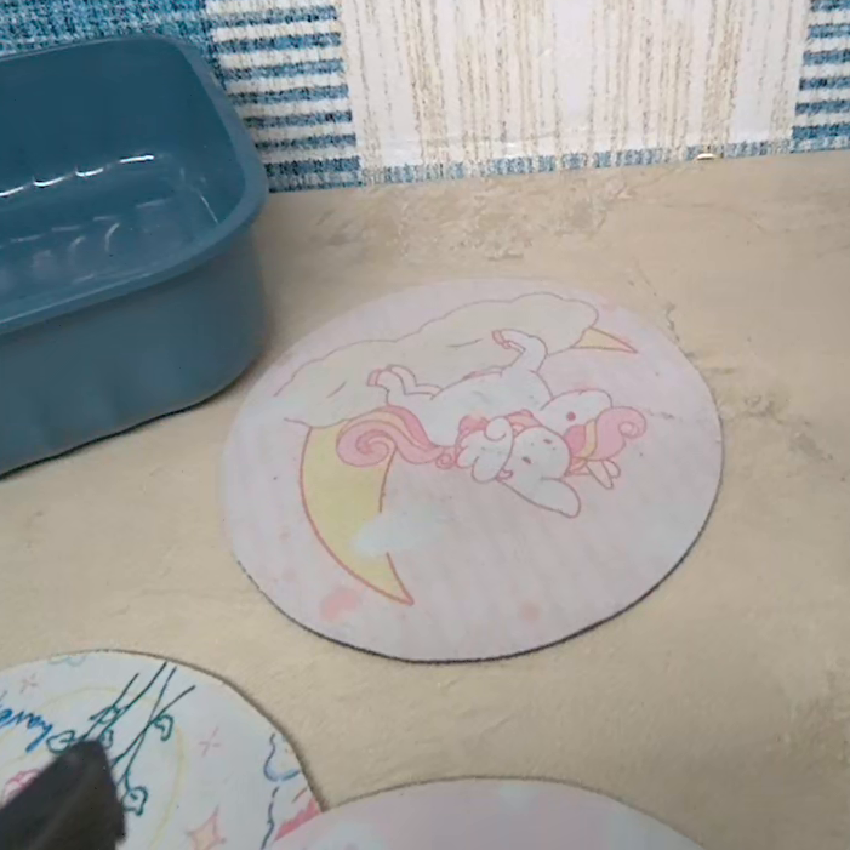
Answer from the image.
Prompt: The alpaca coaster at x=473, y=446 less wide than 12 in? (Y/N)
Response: Y

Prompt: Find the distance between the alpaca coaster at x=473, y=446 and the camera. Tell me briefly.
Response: Approximately 11.8 in.

